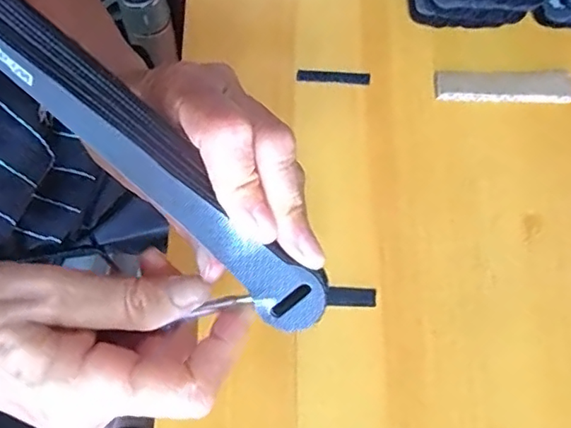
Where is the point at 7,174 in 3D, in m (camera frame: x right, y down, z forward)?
(-0.165, -0.023, 0.309)

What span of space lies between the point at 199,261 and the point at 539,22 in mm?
311

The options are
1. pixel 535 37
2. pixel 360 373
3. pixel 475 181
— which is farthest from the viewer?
pixel 535 37

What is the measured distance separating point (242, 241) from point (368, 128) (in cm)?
18.0

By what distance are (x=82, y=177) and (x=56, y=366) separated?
0.732 ft

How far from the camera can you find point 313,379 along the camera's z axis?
0.299 meters

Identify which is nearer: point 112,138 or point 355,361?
point 112,138

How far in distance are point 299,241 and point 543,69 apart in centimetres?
25.7

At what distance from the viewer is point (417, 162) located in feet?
1.157

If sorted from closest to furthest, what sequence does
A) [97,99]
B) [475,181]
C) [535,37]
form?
1. [97,99]
2. [475,181]
3. [535,37]

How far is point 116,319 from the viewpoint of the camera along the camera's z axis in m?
0.200

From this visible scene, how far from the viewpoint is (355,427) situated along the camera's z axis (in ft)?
0.966

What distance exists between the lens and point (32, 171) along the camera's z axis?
328mm

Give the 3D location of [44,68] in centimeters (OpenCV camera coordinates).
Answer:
(-8.0, -4.8, 17.5)

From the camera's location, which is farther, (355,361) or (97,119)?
(355,361)

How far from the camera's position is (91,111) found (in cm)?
18.1

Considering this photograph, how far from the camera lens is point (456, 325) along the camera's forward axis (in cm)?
31.9

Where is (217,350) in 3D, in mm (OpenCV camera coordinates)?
(-26, 51, 202)

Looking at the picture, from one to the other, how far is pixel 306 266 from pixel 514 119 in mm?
224

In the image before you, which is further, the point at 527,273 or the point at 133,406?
the point at 527,273

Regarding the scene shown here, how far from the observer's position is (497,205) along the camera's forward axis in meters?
0.345

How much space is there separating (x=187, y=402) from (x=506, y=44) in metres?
0.319

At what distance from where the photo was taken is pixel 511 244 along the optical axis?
1.108 ft
